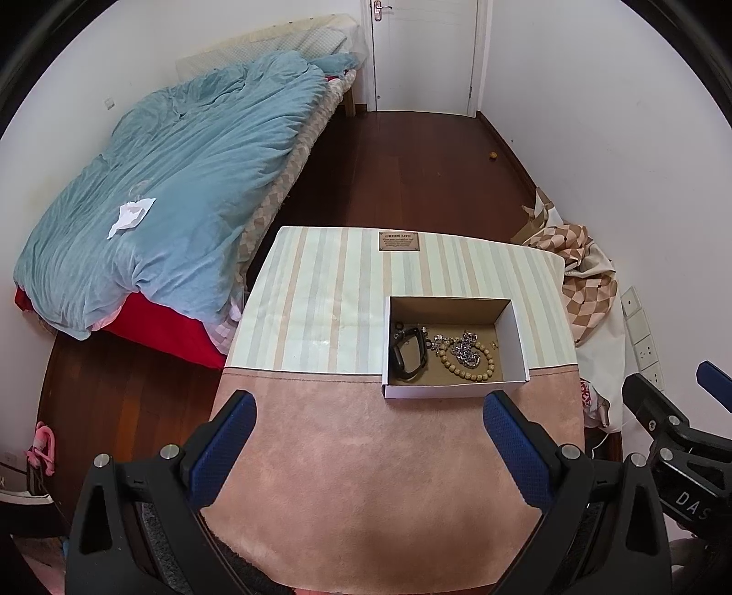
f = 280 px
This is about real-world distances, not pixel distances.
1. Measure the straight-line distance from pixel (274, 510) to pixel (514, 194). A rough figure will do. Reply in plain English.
Somewhere around 161 centimetres.
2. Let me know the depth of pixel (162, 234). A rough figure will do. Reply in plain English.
36 centimetres from the camera.
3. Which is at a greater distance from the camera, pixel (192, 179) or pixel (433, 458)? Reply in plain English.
Pixel (192, 179), it's more distant.
